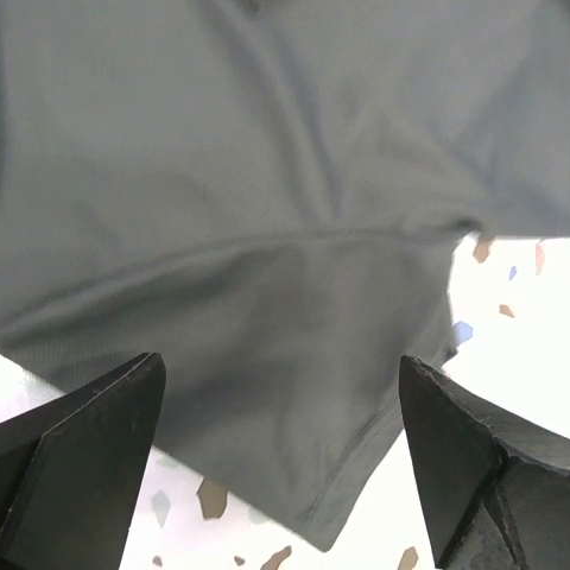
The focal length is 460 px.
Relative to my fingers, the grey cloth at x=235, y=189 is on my left.
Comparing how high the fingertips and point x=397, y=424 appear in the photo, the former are higher.
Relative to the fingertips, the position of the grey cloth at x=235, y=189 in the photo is higher.
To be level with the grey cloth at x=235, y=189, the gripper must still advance 6.6 cm.
